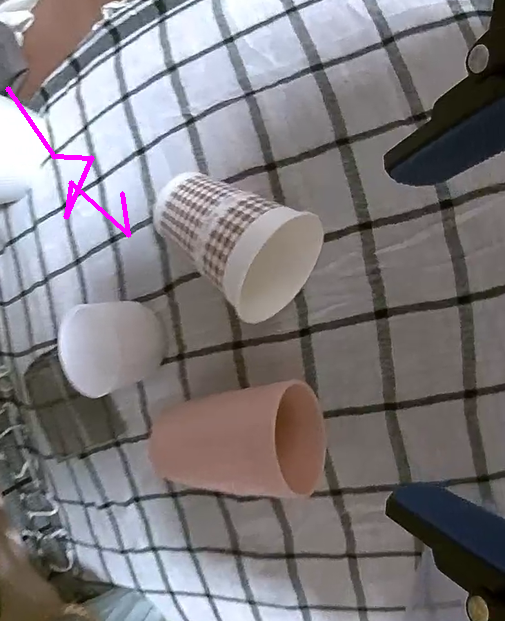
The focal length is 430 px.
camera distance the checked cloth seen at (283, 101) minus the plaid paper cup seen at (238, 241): 46 millimetres.
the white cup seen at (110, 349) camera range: 282 millimetres.
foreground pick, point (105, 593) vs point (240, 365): Point (240, 365).
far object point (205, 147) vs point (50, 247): Point (50, 247).
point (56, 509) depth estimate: 450 millimetres.
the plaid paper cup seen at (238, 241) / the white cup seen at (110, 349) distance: 126 millimetres.
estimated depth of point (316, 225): 245 millimetres.
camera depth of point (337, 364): 272 millimetres.
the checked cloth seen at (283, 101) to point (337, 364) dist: 183 millimetres.
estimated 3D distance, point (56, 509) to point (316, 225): 460 millimetres.
